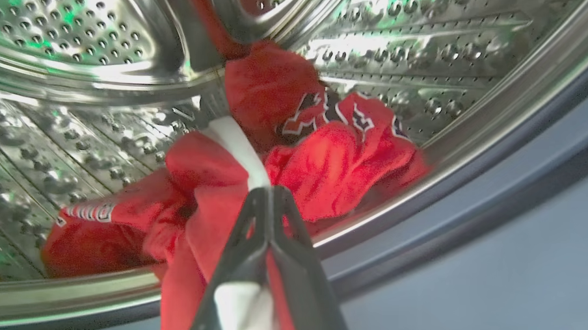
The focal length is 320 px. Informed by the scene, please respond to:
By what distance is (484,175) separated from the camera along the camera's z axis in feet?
0.529

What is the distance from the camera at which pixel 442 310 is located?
14.5 cm

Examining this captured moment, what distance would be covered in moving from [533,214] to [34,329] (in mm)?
225

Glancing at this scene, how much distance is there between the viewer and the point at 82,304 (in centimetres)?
15.1

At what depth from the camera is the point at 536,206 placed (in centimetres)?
13.8

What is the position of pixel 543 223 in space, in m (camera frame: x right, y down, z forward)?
(0.100, 0.024, 0.132)

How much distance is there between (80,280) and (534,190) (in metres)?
0.219

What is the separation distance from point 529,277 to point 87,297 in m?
0.202

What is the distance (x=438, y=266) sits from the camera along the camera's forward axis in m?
0.155

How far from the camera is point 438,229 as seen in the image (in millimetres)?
164

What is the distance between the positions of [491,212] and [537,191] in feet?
0.066

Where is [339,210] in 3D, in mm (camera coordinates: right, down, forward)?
(26, 28, 193)

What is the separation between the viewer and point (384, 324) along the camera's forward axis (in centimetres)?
15.2

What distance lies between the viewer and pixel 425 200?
176 mm

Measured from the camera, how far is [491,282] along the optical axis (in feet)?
0.457

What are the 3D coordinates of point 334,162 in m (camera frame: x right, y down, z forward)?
(0.023, -0.001, 0.188)

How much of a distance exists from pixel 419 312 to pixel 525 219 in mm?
62
